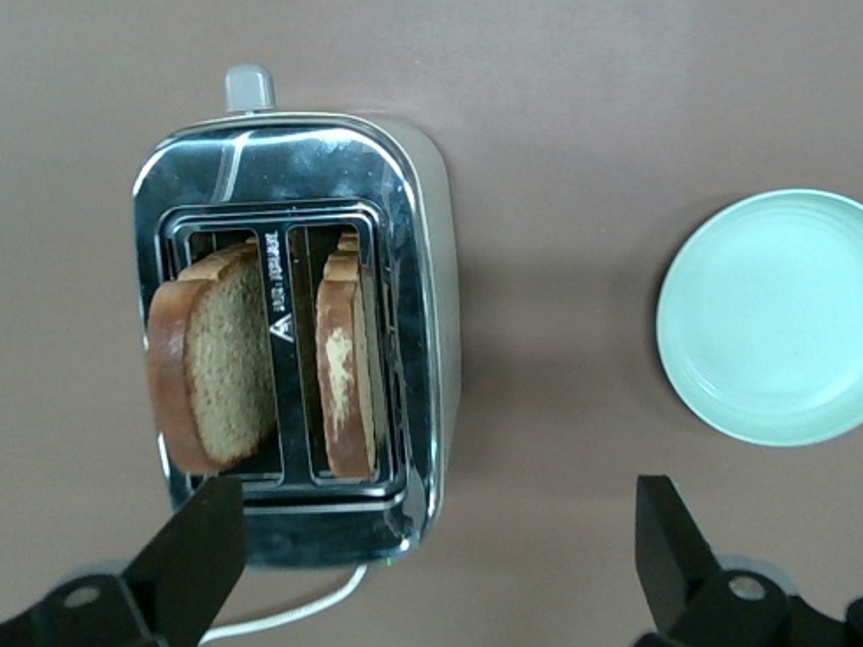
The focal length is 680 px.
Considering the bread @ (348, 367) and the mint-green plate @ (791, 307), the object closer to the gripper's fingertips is the bread.
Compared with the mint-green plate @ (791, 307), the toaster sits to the left in the photo.
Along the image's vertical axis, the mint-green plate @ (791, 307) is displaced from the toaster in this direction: down.
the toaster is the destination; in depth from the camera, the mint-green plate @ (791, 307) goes closer
